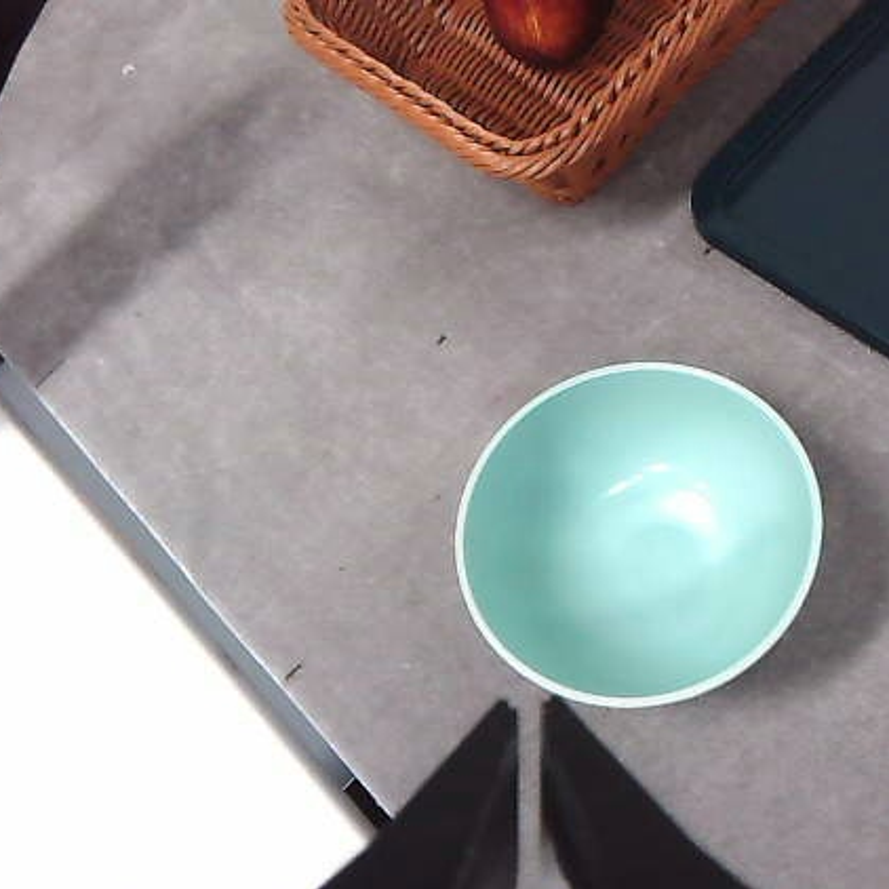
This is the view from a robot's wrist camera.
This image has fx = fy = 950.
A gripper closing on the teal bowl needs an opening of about 4.7 in.
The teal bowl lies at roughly 14.4 in from the camera.
